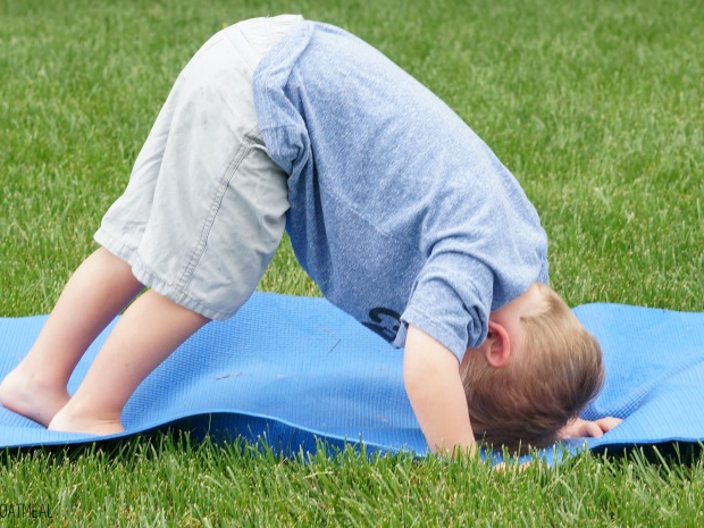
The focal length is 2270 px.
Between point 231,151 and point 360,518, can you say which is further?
point 231,151

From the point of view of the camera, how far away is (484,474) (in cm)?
393

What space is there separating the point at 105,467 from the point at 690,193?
3834 millimetres

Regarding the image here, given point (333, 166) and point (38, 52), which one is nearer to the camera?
point (333, 166)

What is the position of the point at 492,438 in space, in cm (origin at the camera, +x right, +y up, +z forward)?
(29, -36, 463)

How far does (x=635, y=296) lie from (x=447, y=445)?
220 centimetres

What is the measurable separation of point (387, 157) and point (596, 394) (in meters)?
0.68

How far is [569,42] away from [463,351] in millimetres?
8675

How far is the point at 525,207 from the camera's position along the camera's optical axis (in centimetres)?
464

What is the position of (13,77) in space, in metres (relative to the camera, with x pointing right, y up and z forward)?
(-1.54, 0.85, 10.33)

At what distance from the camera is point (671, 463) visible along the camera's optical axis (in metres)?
4.25

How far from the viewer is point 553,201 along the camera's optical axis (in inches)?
297

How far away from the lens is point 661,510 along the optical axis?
3.76 meters

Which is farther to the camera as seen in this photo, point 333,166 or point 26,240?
point 26,240

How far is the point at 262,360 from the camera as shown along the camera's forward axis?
5468 millimetres

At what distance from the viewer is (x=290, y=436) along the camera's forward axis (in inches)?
174

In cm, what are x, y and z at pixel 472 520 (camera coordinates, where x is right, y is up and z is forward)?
(20, -42, 368)

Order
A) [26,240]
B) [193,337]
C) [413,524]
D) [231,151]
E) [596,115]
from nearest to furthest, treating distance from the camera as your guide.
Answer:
[413,524] < [231,151] < [193,337] < [26,240] < [596,115]

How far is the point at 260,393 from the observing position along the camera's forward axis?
16.7 feet

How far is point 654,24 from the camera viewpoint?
13792mm

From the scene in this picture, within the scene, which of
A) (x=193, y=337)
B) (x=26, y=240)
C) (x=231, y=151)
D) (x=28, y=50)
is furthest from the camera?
(x=28, y=50)

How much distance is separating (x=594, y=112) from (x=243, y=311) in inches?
169

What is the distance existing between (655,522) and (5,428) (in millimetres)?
1424
